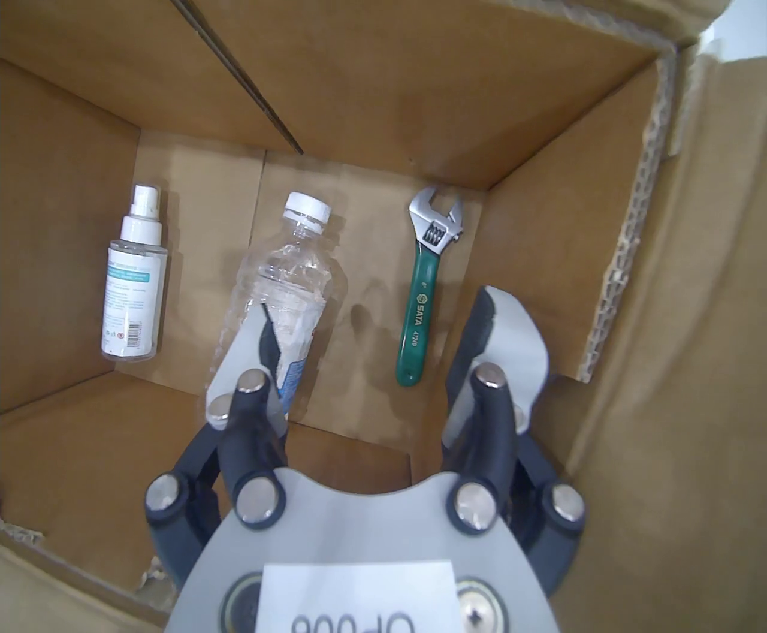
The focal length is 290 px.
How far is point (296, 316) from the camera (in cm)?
19.9
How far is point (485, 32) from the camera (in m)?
0.081
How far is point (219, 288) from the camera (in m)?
0.243
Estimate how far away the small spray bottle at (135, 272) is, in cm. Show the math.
Actual size: about 14.0 cm
Opposite edges: (128, 361), (143, 185)
Size in the image = sqrt((143 - 128)^2 + (361 - 185)^2) = 177 px
Distance from the camera = focal length * actual size / size in the image = 290 * 14.0 / 177 = 22.9 cm
